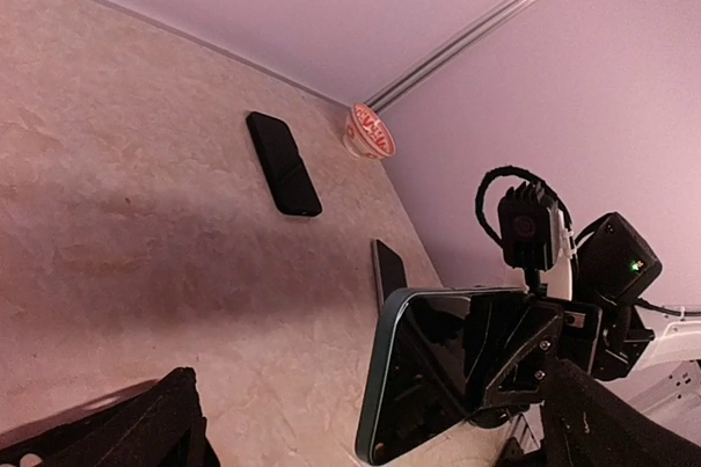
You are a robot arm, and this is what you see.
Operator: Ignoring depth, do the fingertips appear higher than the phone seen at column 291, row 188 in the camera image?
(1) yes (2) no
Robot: (2)
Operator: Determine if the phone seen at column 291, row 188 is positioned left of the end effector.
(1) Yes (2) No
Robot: (1)
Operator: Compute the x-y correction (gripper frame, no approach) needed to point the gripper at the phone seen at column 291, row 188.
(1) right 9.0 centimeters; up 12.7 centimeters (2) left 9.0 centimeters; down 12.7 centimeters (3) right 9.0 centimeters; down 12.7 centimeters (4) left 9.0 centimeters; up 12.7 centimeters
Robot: (2)
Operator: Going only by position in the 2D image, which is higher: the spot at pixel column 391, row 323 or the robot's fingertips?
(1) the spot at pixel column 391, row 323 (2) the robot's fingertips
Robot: (1)
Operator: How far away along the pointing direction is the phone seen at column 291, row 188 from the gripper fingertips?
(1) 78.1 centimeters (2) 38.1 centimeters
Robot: (2)
